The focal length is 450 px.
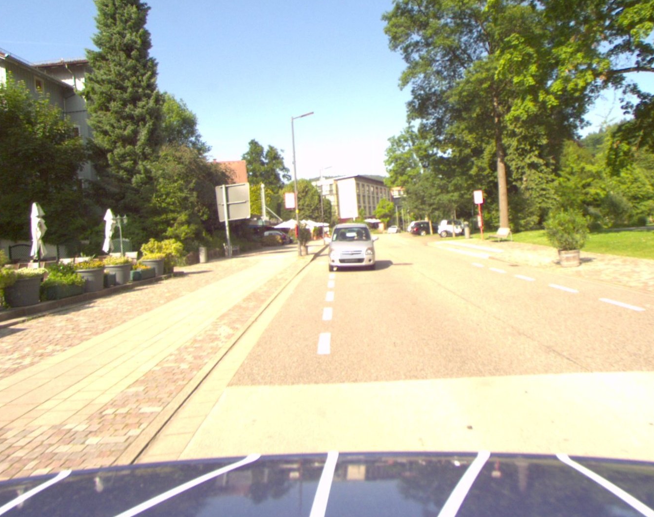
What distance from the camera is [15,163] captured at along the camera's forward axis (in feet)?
66.1

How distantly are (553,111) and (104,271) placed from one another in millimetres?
26419

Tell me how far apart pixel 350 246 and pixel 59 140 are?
1595cm

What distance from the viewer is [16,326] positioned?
8853mm

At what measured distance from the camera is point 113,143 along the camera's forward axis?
897 inches

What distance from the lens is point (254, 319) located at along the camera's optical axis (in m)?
8.41

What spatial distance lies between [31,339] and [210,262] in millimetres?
15477

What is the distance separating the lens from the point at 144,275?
1449 cm

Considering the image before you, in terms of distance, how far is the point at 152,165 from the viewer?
69.4 feet

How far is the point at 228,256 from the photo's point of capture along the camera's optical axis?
89.3 feet

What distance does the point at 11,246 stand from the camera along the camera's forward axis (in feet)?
71.1

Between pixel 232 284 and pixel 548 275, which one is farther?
pixel 232 284

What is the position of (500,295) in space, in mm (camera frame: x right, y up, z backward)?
(3861, -786, -9913)

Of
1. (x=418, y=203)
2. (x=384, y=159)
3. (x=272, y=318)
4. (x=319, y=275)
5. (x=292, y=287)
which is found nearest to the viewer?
(x=272, y=318)

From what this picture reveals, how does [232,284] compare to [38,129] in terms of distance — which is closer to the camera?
[232,284]

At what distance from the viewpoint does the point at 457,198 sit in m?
34.2

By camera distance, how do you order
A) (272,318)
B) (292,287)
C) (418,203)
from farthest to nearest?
(418,203)
(292,287)
(272,318)

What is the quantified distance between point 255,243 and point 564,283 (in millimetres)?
27565

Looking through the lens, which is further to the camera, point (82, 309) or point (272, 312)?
point (82, 309)

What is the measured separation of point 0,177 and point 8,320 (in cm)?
1623

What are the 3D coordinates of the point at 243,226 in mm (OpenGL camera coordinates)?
(-6874, 2693, -36867)

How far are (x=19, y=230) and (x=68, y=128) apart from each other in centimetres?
548

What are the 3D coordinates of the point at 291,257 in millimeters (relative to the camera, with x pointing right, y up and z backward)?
(-1865, 141, -24014)
